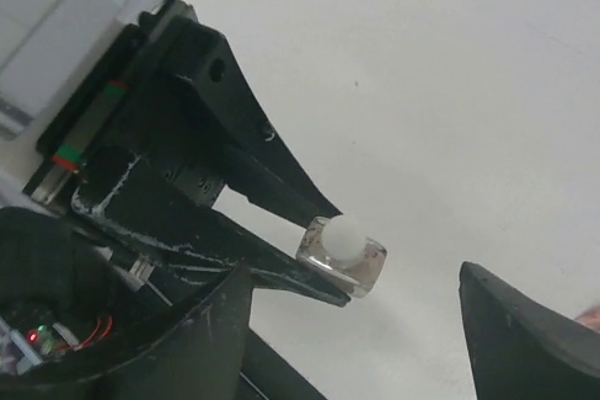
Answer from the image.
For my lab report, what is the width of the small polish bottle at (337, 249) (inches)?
1.0 in.

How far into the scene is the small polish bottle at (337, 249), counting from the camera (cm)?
19.1 cm.

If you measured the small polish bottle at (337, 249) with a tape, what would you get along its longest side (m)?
0.036 m.

